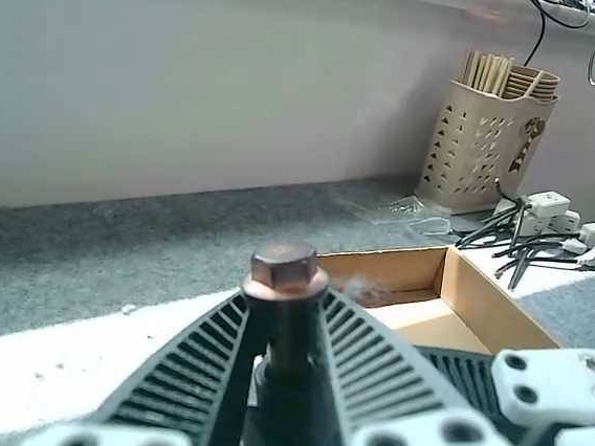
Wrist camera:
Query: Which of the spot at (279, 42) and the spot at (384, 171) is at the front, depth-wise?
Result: The spot at (279, 42)
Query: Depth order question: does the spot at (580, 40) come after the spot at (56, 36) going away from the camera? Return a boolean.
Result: True
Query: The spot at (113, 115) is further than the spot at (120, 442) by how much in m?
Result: 0.381 metres
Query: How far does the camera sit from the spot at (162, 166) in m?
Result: 0.507 metres
